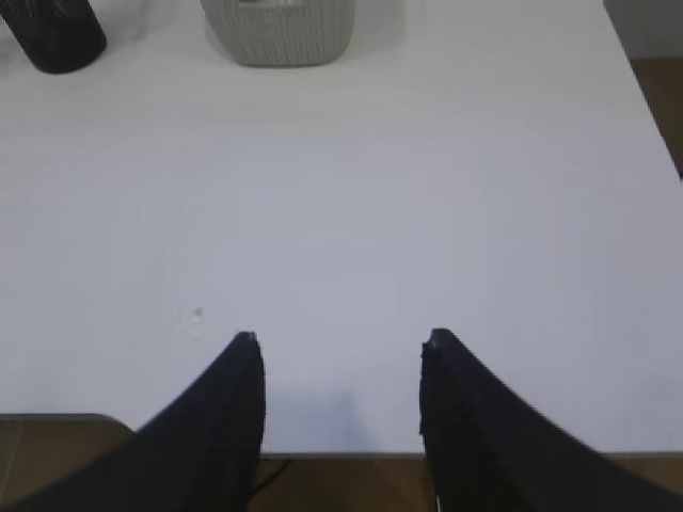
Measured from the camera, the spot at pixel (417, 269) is 40 centimeters away.
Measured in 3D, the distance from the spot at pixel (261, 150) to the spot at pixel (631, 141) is 32 centimeters.
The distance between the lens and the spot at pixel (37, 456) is 36 centimeters.
